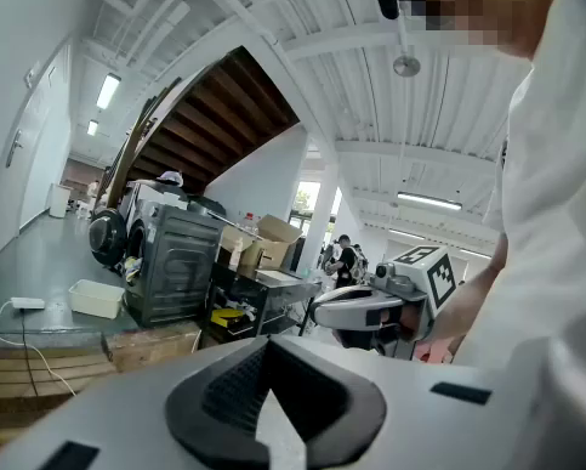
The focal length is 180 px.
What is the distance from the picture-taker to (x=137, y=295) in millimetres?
937

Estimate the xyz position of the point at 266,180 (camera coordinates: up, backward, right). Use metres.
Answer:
(0.772, -2.499, -0.363)

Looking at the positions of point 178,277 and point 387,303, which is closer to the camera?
point 387,303

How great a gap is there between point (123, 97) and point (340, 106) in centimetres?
371.2

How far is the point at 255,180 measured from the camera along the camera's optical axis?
257.1 cm

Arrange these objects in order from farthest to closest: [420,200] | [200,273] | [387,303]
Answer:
[420,200] → [200,273] → [387,303]

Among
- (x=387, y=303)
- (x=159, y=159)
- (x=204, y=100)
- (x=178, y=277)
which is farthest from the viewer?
(x=159, y=159)

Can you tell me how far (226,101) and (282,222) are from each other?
1.631m

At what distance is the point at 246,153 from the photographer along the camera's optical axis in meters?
2.639

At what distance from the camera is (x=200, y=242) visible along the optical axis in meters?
1.228

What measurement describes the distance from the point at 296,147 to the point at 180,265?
6.869ft

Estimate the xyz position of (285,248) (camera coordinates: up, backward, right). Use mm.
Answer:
(-145, -1976, -77)

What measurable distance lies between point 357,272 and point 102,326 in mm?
2802

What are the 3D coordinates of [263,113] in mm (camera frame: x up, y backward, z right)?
(1625, -2173, -343)

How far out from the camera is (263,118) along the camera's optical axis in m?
2.211

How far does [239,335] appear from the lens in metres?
1.267

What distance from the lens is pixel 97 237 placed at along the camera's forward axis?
0.999m

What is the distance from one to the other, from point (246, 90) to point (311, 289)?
231.4cm

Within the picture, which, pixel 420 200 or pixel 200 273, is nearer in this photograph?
pixel 200 273

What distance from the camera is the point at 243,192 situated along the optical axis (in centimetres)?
262.6

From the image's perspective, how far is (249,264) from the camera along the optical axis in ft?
5.190

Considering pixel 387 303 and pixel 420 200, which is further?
pixel 420 200

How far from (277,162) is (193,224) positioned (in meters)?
1.710
